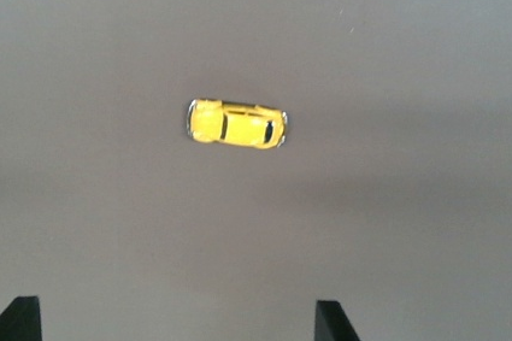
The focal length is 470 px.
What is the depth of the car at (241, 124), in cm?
52.3
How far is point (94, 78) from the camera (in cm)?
53.2
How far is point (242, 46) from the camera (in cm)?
52.1
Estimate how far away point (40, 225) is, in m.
0.582
